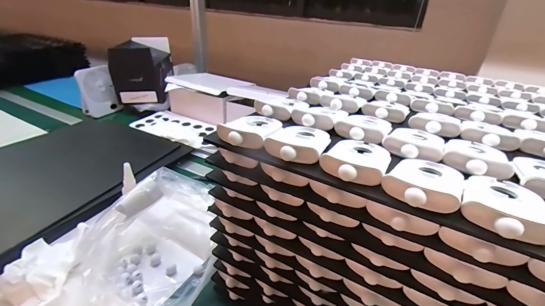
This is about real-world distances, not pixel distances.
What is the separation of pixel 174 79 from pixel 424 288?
3.231ft

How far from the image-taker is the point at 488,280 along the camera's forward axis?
0.774 feet

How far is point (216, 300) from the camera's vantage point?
1.501 ft

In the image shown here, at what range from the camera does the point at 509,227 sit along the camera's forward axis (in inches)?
8.11

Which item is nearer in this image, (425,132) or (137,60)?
(425,132)

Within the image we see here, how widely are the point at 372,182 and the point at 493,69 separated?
170.9cm

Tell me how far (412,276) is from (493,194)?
10.1cm

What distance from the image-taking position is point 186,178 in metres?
0.555

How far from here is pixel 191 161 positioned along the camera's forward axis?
818 mm

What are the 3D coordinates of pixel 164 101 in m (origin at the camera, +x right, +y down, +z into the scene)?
(-0.383, -0.183, 1.047)

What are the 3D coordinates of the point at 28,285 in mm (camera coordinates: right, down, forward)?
(-343, 187, 418)

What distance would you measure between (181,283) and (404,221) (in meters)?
0.375

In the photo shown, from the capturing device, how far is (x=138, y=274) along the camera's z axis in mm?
471

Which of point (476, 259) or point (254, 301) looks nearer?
point (476, 259)

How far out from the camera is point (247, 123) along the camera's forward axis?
36.8cm

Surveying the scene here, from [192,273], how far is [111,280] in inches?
4.67

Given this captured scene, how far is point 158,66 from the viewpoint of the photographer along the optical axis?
3.382ft

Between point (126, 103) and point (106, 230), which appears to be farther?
point (126, 103)

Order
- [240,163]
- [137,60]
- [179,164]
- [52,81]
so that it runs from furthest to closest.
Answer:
1. [52,81]
2. [137,60]
3. [179,164]
4. [240,163]

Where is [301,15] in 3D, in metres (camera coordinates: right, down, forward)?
(0.187, -0.877, 1.892)

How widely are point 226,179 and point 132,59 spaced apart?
0.801 metres

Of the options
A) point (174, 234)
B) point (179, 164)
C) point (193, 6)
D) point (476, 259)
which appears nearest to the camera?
point (476, 259)

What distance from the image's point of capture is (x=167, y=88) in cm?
98.5
